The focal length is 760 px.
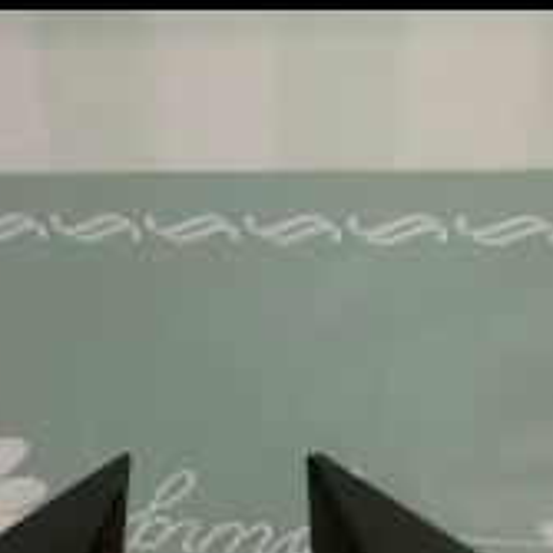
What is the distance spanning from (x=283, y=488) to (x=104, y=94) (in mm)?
164

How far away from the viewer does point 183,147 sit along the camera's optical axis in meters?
0.268

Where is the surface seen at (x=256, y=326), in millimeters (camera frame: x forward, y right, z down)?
(283, -7, 19)

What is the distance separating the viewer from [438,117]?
0.259 m

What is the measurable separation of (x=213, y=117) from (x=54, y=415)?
13.6cm

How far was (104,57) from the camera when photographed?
0.261m

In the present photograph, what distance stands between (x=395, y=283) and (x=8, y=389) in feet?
0.522

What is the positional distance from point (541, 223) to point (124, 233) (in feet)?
0.476

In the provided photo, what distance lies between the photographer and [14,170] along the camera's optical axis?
0.903 ft

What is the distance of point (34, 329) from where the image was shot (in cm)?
29.2

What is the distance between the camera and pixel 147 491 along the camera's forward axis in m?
0.305

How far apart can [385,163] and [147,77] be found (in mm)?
86

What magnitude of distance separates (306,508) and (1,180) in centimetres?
17.3

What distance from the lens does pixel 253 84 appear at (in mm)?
260

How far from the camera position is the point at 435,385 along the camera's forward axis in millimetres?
283

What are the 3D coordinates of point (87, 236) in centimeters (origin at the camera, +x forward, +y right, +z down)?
(28.0, -7.0, -1.5)

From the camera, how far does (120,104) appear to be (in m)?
0.265

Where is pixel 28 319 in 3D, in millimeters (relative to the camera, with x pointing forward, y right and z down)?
(291, -97, 17)
